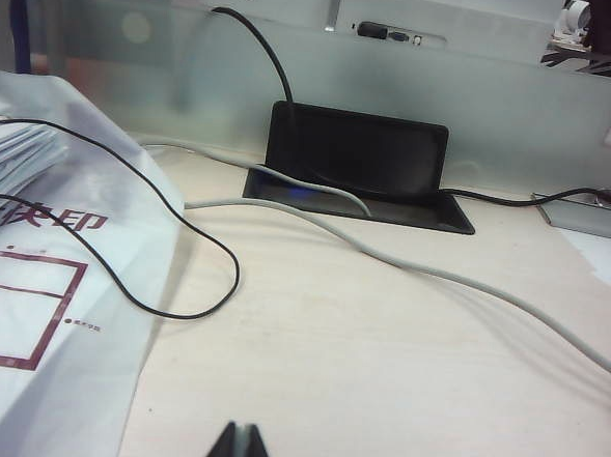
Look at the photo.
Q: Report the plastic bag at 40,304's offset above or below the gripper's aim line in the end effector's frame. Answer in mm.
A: down by 95mm
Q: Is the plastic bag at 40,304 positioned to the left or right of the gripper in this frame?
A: left
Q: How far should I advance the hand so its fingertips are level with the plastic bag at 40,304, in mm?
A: roughly 171mm
